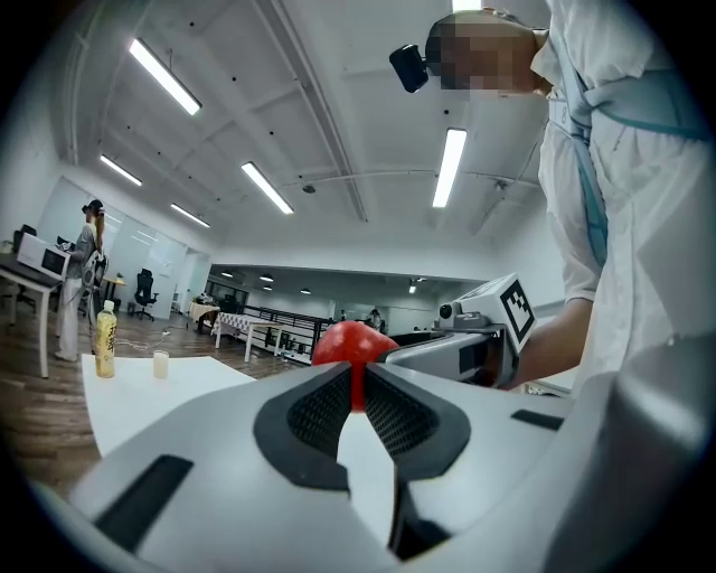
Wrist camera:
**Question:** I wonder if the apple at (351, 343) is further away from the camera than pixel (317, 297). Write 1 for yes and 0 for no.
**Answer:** 0

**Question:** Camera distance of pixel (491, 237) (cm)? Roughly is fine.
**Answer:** 293 cm

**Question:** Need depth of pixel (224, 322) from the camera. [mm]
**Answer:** 2591 mm

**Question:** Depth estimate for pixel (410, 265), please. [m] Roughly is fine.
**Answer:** 3.19 m

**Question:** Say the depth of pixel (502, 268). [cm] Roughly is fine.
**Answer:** 255 cm

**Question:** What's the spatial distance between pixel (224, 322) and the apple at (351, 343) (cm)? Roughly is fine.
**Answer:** 356 cm

